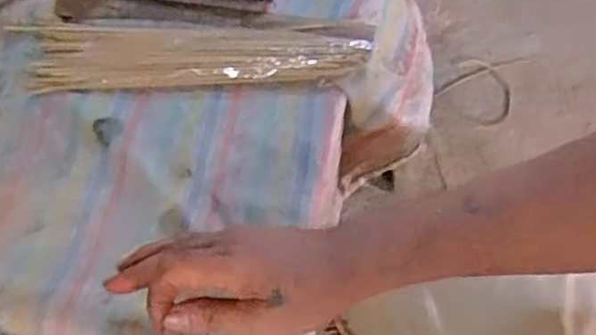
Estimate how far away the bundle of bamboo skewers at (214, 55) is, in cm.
60.4
